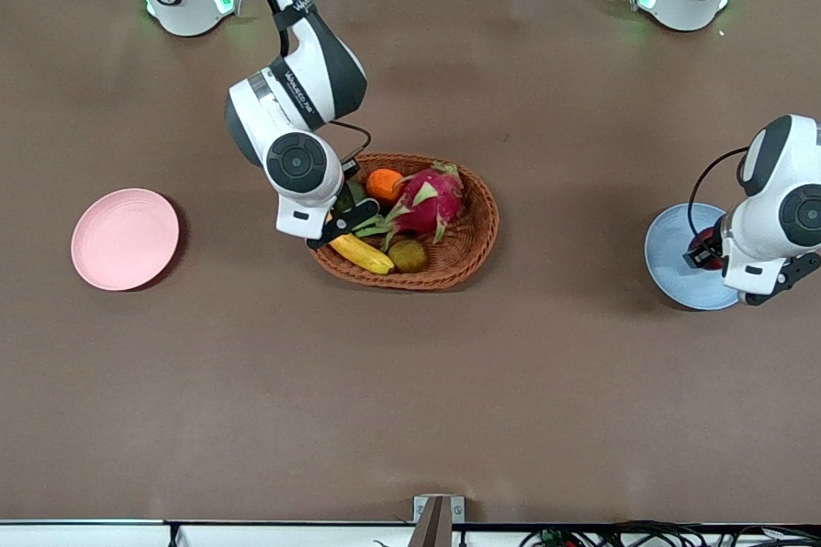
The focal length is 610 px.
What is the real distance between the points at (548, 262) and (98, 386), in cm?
81.7
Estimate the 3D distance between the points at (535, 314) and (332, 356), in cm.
36.4
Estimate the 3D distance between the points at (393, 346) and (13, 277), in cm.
71.0
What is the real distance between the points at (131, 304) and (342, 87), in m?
0.645
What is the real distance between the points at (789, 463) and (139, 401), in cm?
108.1
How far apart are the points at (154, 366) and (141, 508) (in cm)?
22.4
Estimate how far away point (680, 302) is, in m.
1.046
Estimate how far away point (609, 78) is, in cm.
124.2
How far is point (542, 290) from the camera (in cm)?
108.6
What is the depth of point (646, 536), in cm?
95.4
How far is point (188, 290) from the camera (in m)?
1.098
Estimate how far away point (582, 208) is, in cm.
113.9
